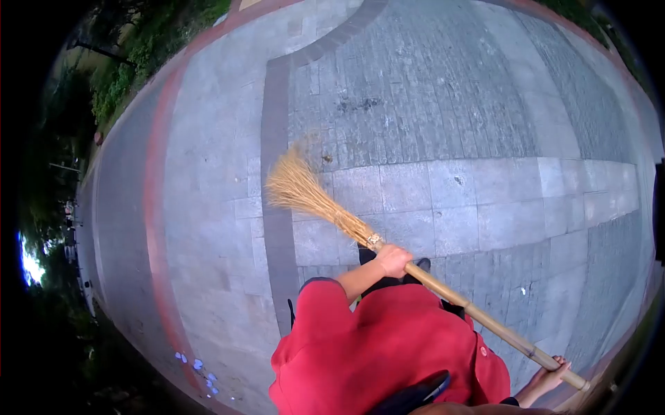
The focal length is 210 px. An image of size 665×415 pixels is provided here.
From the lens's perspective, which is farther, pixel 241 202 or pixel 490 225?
pixel 241 202

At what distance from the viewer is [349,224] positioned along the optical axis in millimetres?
684

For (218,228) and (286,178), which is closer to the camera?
(286,178)

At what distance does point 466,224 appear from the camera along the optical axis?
46.18 inches

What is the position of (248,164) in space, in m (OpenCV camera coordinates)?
(-0.755, -0.372, 1.545)

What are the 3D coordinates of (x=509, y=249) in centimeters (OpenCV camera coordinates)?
(111.1, 25.7, 110.6)

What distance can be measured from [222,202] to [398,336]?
1.749m

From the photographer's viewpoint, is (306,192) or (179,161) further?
(179,161)

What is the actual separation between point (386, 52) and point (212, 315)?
9.392 ft

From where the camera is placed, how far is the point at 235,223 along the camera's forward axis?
1.543 metres

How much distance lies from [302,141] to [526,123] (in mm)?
1737

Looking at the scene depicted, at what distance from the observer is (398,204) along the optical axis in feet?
4.148

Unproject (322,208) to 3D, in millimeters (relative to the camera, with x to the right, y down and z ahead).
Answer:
(-82, -13, 803)

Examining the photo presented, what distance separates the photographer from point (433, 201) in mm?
1230

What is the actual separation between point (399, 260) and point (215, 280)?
1772 millimetres

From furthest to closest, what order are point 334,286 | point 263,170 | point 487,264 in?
point 263,170 > point 487,264 > point 334,286

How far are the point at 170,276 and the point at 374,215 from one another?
8.428 feet

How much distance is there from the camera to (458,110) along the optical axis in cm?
121.2

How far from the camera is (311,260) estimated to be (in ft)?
4.609

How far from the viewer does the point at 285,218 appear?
144.7cm

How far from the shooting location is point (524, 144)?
107.3 cm

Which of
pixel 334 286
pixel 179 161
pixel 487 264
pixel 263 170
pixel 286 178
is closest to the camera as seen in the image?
pixel 334 286

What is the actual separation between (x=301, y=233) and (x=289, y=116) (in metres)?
0.874
